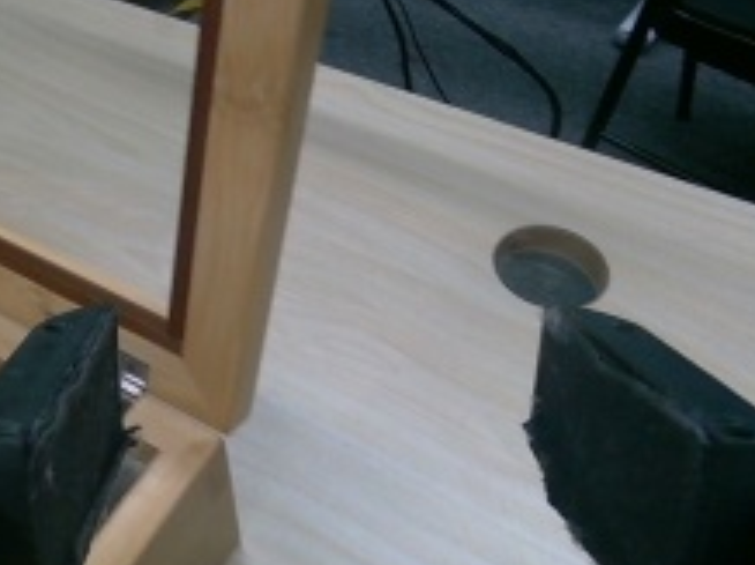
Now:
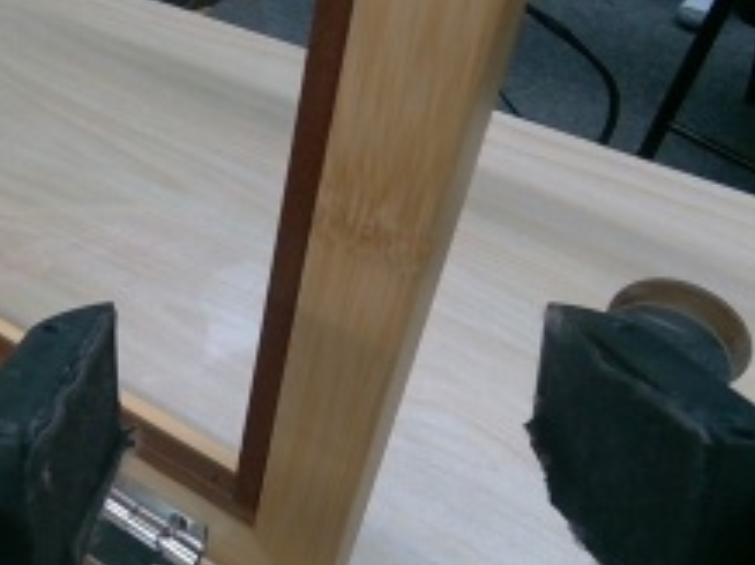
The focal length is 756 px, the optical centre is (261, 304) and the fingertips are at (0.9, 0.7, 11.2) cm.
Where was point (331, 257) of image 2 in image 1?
[224, 124]
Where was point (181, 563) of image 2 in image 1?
[129, 394]
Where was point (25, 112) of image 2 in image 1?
[3, 92]
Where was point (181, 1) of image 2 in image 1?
[144, 4]
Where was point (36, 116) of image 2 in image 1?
[12, 96]
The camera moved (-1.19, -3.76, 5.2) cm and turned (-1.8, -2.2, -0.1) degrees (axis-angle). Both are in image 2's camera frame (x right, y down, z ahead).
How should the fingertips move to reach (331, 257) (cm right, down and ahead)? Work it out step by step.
In image 1: (224, 124)
Lens distortion: small
Without the rotation = (224, 124) rotated by (1.8, 2.2, 0.1) degrees = (253, 99)
Parallax in y = 99 - 257 = -158 px
Pixels from centre = 99 - 304 = -205 px
Depth = (focal length × move down - pixels from centre × move ahead) / parallax = (756 × (-3.76) - (-205) × 5.2) / (-158) = (-2842.56 - (-1066)) / (-158) = -1776.56 / (-158) = 11.2 cm
Right of the camera = (x - centre x) × depth / focal length = (331 - 261) × 11.2 / 756 = 1.0 cm
Down from the camera = (y - centre y) × depth / focal length = (257 - 304) × 11.2 / 756 = -0.7 cm
From the fingertips = (right, down, depth) - fingertips = (1.0, -0.7, 11.2) - (0.9, 0.7, 11.2) = (0.1, -1.4, 0.0) cm
Is that point where the fingertips would close? maybe
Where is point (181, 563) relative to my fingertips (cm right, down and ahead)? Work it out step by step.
In image 1: (129, 394)
Lens distortion: small
Without the rotation = (129, 394) rotated by (1.8, 2.2, 0.1) degrees = (159, 369)
Parallax in y = 369 - 563 = -194 px
Pixels from centre = 369 - 304 = 65 px
Depth = (focal length × move down - pixels from centre × move ahead) / parallax = (756 × (-3.76) - 65 × 5.2) / (-194) = (-2842.56 - 338) / (-194) = -3180.56 / (-194) = 16.4 cm
Right of the camera = (x - centre x) × depth / focal length = (181 - 261) × 16.4 / 756 = -1.7 cm
Down from the camera = (y - centre y) × depth / focal length = (563 - 304) × 16.4 / 756 = 5.6 cm
From the fingertips = (right, down, depth) - fingertips = (-1.7, 5.6, 16.4) - (0.9, 0.7, 11.2) = (-2.6, 4.9, 5.2) cm
Is that point where the fingertips would close? no
